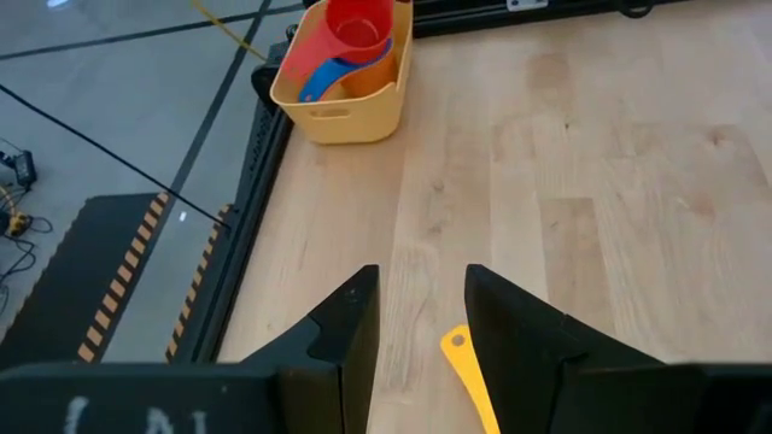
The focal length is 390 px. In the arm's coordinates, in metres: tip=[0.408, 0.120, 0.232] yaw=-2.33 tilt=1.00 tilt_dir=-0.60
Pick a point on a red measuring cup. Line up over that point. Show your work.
Red measuring cup: pixel (350, 36)
Where the gripper would land: (479, 424)
Error right in the image ≈ -0.093 m
Error up in the image ≈ 0.407 m
Image right, in the arm's axes = (cos(yaw), sin(yaw)) = (cos(-2.33), sin(-2.33)) = (-0.688, -0.725)
Image up, in the arm's axes = (-sin(yaw), cos(yaw)) = (0.725, -0.688)
Move = error right · image right + error up · image up = -0.093 · (-0.688, -0.725) + 0.407 · (0.725, -0.688) = (0.359, -0.213) m
New position = tip + move = (0.408, 0.120) + (0.359, -0.213) = (0.767, -0.093) m
Length of the move = √(0.359² + (-0.213)²) = 0.417 m
Lined up already (within 0.02 m)? 0.417 ≥ 0.02, so no
